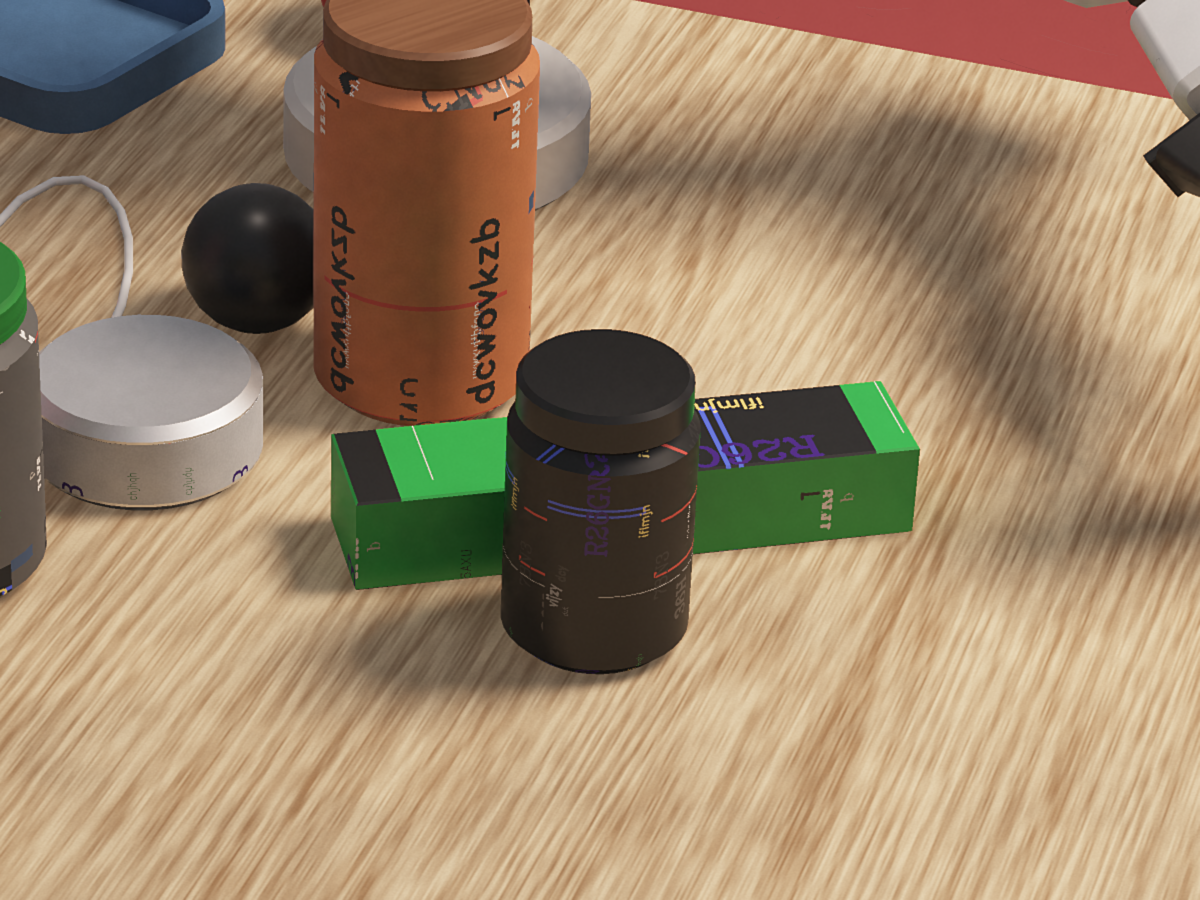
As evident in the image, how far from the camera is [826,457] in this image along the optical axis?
1.400 metres

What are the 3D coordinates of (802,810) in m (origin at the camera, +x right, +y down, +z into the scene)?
(0.065, 0.116, 1.287)

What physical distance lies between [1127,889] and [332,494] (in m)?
0.324

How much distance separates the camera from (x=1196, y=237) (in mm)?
1617

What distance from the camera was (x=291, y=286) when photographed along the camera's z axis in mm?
1494

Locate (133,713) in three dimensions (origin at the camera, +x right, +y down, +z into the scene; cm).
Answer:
(-15.3, 8.7, 131.7)

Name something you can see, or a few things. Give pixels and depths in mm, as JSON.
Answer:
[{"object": "box", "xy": [744, 482], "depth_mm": 1396}, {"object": "jar", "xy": [424, 205], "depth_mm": 1416}]

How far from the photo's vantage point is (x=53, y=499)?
142.2 cm

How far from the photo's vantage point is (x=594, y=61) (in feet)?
5.665

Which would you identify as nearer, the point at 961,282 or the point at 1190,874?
the point at 1190,874

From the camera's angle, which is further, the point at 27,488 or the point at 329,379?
the point at 329,379

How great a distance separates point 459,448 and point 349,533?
49 mm

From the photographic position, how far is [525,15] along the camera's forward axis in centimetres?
141.7

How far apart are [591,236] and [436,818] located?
38.3 centimetres

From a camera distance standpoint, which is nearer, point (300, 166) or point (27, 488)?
point (27, 488)

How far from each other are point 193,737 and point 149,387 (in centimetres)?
16.5

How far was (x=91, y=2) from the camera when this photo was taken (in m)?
1.748

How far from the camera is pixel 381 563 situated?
1.377 metres
